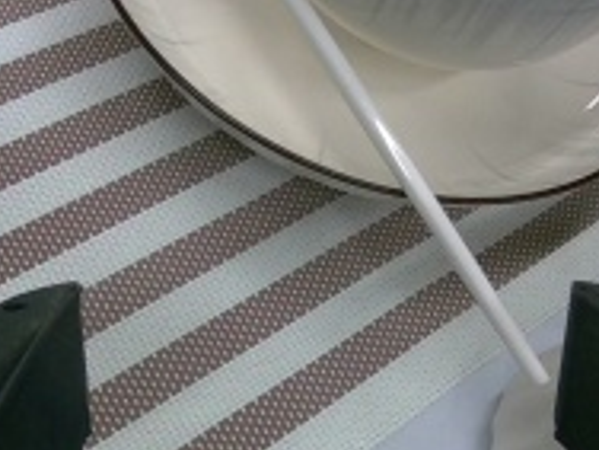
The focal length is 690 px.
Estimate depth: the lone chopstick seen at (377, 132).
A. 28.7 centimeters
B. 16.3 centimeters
B
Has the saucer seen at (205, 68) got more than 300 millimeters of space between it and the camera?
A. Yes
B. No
B
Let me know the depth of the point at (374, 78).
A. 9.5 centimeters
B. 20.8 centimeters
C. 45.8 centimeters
B
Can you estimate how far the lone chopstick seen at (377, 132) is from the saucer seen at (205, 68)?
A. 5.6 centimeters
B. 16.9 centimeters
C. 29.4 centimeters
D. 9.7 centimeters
A
